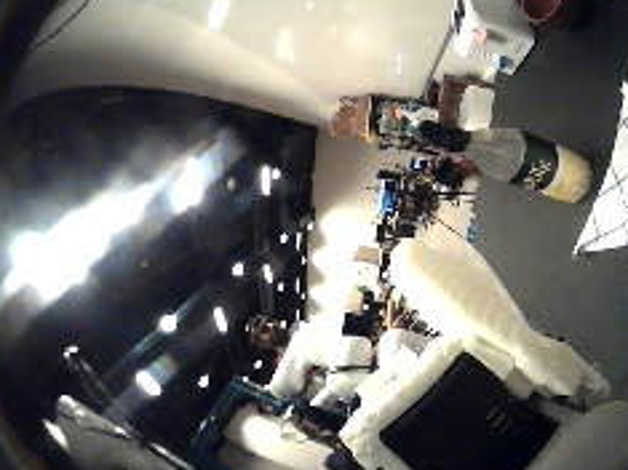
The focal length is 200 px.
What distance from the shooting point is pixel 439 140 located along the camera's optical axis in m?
0.191

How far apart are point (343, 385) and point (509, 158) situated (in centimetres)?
49.9

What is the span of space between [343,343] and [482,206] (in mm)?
594

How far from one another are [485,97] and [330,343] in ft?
4.379

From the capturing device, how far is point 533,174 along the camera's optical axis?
15.1 centimetres

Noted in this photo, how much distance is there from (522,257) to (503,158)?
27.3cm

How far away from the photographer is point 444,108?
0.956 m

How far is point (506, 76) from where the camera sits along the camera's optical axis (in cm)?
30.4

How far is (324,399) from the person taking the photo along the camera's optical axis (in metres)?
0.380

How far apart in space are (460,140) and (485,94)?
3.497 feet

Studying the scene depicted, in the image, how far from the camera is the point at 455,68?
810 millimetres

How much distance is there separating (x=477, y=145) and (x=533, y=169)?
0.086 meters

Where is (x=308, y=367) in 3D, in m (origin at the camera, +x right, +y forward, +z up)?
(-0.029, 0.510, -0.367)

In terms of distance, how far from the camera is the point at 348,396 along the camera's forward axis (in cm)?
36.5

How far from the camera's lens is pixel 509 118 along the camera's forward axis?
331mm

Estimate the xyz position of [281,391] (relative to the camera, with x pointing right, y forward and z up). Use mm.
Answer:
(-111, 499, -445)

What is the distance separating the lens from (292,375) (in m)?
0.499

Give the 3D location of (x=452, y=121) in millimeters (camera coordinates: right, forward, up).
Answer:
(869, 970, 740)
